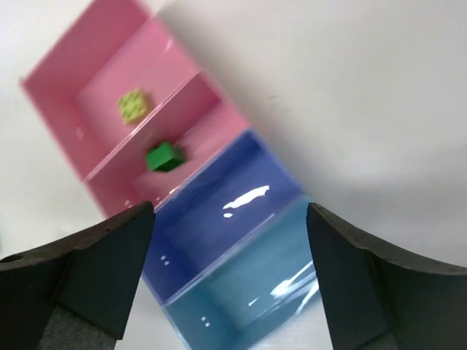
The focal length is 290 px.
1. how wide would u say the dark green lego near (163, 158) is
4.1cm or so.
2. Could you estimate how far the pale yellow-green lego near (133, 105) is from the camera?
It's roughly 34.1cm from the lens.
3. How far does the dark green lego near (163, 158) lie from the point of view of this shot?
Roughly 31.4cm from the viewpoint.
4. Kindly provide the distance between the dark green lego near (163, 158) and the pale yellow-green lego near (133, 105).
Roughly 8.3cm.
